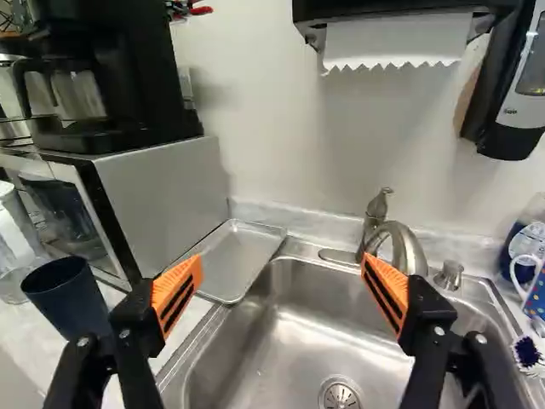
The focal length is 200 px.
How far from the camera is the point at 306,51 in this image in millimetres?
479

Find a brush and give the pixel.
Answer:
(528, 351)

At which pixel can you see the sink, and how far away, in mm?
(289, 327), 582 mm

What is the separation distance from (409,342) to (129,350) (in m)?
0.147

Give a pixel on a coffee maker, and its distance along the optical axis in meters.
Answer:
[111, 72], 0.370 meters

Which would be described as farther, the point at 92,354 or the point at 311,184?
the point at 311,184

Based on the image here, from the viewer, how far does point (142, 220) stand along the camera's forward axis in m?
0.435

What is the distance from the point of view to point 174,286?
134mm

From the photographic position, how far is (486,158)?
1.447ft

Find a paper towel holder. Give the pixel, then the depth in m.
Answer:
(400, 9), 0.240 m

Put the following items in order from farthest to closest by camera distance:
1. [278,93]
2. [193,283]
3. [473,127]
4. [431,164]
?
[278,93] → [431,164] → [473,127] → [193,283]

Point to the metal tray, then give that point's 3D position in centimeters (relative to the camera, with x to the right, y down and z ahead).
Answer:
(243, 256), at (-10.7, 12.5, 57.1)

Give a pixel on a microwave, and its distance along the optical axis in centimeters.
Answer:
(163, 200), 47.3 centimeters

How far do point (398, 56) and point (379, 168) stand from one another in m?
0.290

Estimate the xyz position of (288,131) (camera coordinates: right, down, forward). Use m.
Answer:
(0.020, -0.232, 0.577)

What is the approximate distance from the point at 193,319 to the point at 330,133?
54.6 cm

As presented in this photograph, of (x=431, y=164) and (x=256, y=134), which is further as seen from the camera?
(x=256, y=134)

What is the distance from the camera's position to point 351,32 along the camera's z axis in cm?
28.5

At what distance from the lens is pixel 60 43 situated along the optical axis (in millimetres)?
319

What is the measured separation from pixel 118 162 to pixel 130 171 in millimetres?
26

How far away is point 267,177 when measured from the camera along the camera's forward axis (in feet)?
2.180

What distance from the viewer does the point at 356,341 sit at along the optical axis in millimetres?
541

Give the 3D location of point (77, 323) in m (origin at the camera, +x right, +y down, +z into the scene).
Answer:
(-0.334, 0.182, 0.321)
